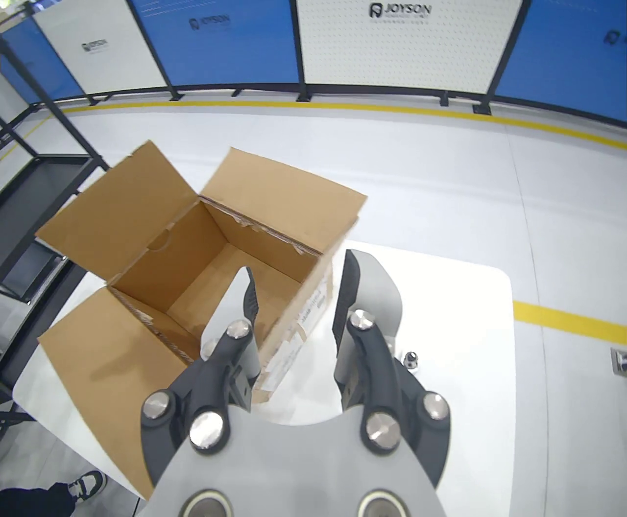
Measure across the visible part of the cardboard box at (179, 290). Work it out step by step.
Physical size ~ 47.9 cm
Endpoints: (65, 386), (317, 176)
Apparent size = sqrt((317 - 65)**2 + (386 - 176)**2) = 328 px
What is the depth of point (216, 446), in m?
0.056
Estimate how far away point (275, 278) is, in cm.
52.7
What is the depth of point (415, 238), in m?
1.274
